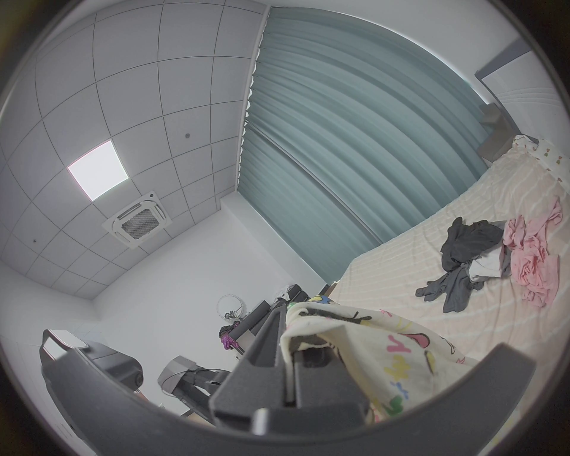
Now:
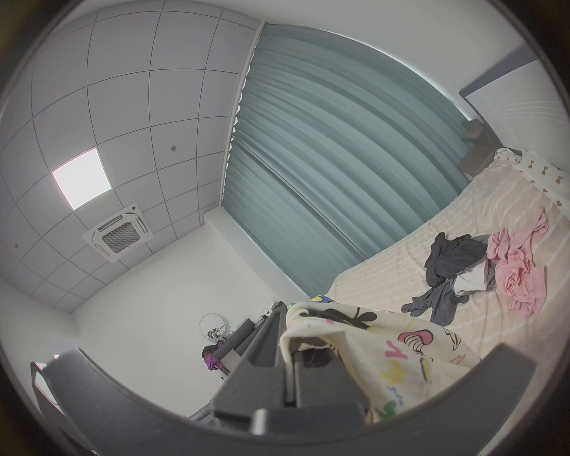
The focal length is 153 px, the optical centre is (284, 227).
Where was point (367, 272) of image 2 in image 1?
[382, 256]
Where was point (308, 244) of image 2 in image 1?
[324, 227]
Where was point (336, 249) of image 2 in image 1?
[352, 233]
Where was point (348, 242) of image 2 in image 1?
[364, 225]
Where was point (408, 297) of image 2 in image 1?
[423, 281]
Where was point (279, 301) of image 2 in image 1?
[294, 285]
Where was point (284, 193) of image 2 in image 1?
[300, 176]
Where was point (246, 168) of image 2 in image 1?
[261, 152]
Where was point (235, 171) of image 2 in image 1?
[250, 156]
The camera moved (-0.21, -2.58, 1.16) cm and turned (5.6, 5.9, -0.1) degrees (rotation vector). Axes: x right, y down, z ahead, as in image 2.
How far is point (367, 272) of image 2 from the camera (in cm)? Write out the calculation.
Same point in image 1: (382, 256)
Lens distortion: too large to triangulate
Estimated depth ≈ 121.6 cm
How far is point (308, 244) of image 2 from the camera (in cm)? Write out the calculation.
Same point in image 1: (324, 227)
Lens distortion: small
Without the rotation = (324, 227) rotated by (-5.6, -5.9, 0.1) degrees = (308, 242)
Disparity in y = 242 − 244 = -2 px, too small to triangulate
Estimated depth ≈ 225.4 cm
